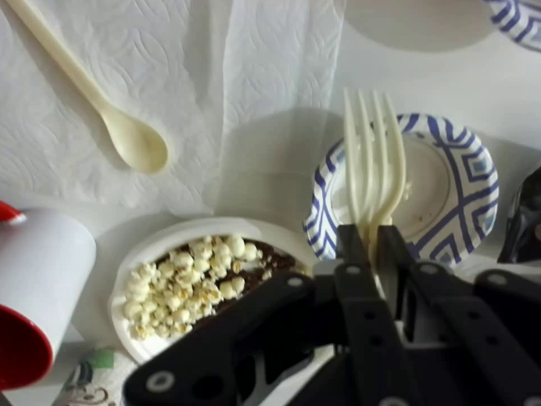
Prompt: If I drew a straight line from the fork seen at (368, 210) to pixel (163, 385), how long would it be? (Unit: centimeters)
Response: Roughly 10.8cm

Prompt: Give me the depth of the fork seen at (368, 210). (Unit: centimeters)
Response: Roughly 16.7cm

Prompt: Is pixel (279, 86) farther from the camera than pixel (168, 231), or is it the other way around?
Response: Pixel (168, 231)

